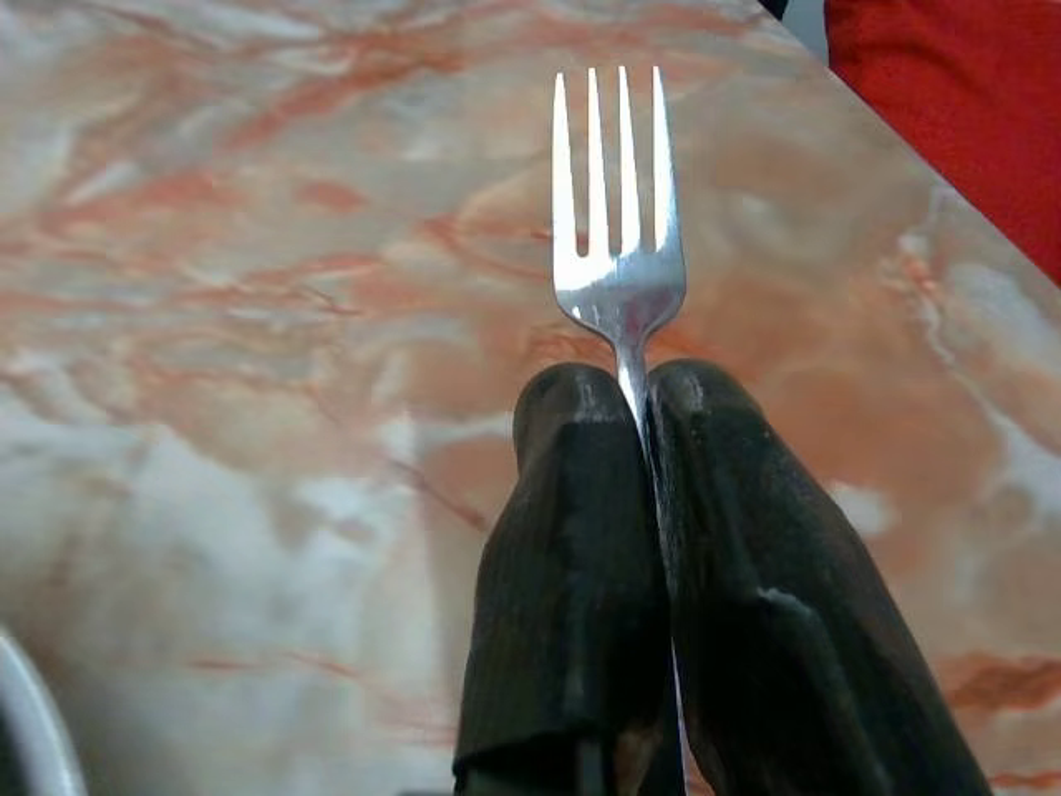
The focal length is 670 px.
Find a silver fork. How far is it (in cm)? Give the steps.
Position in the image: (624, 291)
Edges: (552, 270), (682, 258)
Size in the image = √((682 − 552)² + (270 − 258)²) = 131 px
Physical size ≈ 2.4 cm
Distance from the camera = focal length × physical size ÷ size in the image = 670 × 2.4 ÷ 131 = 12.3 cm
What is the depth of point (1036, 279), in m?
0.26
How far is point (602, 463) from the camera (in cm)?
7.0
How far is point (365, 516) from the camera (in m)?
0.17
